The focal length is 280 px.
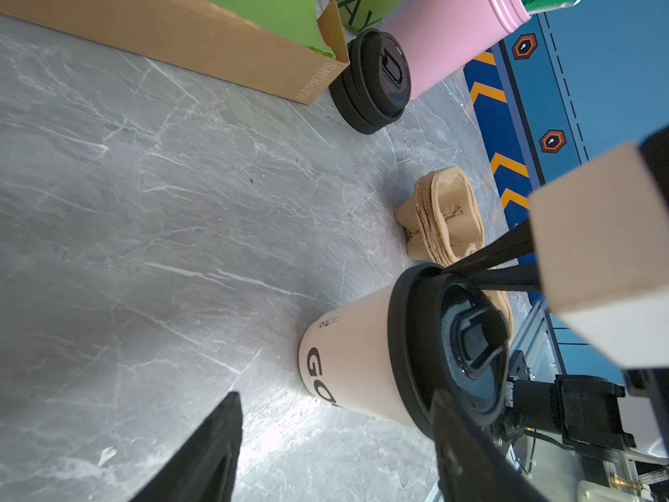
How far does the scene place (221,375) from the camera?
18.4 cm

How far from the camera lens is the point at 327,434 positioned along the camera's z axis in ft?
0.743

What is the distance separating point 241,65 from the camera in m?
0.208

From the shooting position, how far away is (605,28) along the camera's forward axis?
501mm

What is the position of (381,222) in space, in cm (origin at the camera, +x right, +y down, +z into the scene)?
(5.5, -3.1, 32.2)

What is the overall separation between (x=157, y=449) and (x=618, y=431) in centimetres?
45.8

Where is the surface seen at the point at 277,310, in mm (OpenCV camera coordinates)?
(-43, 42, 217)

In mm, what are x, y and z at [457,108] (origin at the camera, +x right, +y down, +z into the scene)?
(242, -263, 544)

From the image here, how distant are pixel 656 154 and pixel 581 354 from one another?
82.0 centimetres

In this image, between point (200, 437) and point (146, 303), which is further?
point (146, 303)

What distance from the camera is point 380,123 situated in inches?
12.10

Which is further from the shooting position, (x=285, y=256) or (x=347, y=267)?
(x=347, y=267)

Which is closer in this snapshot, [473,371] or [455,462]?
[455,462]

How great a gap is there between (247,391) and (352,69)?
28.5 cm

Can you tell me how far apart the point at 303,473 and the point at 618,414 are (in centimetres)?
36.8

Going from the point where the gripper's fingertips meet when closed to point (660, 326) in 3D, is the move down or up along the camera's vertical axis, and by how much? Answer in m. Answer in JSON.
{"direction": "up", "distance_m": 0.038}

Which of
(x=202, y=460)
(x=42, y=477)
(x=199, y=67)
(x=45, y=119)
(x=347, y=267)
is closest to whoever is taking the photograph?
(x=202, y=460)

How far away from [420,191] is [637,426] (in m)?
0.339

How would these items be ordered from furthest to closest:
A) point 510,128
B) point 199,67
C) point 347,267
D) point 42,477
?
point 510,128, point 347,267, point 199,67, point 42,477

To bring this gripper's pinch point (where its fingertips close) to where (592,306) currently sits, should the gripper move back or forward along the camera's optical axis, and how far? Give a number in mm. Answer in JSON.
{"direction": "back", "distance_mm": 49}

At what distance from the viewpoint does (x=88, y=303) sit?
5.83 inches

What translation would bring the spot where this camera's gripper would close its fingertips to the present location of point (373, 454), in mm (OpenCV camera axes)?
(33, 121, 159)

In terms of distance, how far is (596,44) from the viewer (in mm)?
514

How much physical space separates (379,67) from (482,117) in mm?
524

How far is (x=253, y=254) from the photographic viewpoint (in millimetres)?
212

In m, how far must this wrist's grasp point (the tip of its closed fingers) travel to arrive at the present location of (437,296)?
0.073

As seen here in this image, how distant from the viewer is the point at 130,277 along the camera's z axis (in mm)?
161
